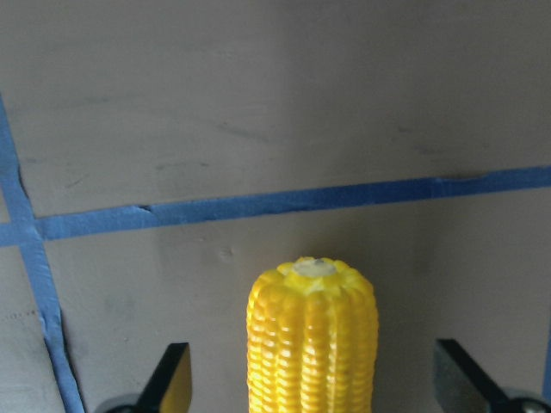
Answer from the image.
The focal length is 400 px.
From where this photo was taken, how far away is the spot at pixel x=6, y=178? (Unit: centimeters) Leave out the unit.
16.8
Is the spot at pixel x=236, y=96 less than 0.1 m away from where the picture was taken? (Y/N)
N
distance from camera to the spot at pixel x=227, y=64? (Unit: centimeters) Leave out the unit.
16.1
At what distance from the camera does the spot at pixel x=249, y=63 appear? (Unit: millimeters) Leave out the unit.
161
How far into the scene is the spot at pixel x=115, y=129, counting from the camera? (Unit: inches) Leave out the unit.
6.5
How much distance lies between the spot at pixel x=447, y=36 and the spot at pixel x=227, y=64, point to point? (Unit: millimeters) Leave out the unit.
90
